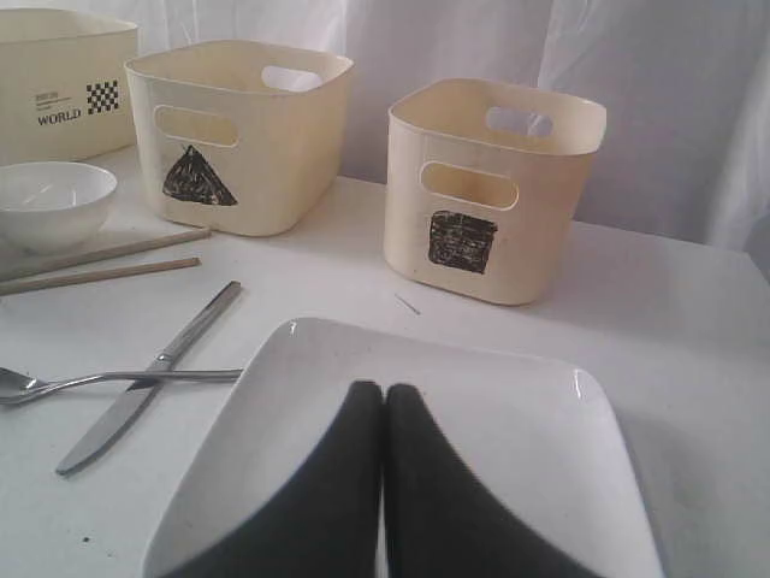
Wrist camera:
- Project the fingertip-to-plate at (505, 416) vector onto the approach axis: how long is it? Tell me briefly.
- Close to 22.7 centimeters.
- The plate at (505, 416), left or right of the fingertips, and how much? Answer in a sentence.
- It comes to 8.3 centimeters to the right.
